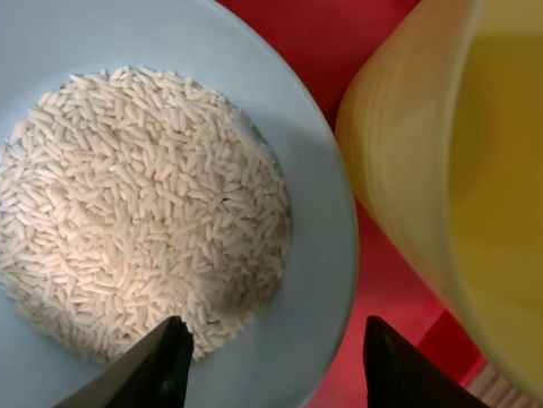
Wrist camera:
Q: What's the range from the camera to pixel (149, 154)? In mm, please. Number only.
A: 105
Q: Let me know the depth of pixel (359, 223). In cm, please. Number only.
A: 12.6
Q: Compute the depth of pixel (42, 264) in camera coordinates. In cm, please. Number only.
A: 11.1
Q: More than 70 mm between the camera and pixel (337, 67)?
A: yes
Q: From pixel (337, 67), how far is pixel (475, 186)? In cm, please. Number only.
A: 5.8
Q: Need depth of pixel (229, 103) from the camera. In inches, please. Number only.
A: 4.2
